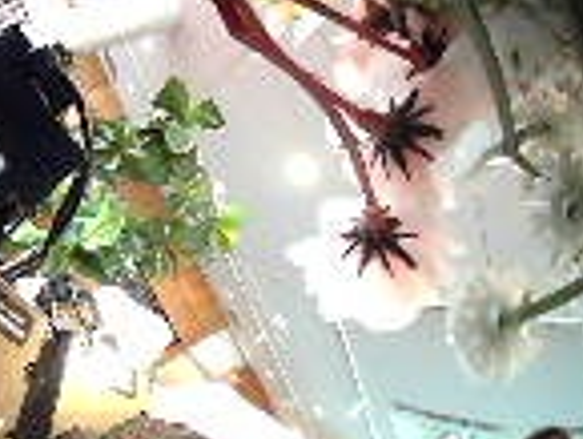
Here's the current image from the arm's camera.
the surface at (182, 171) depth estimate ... 1.7 m.
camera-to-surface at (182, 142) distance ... 1.5 m.
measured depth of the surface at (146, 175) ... 1.6 m.
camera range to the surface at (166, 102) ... 1.6 m.
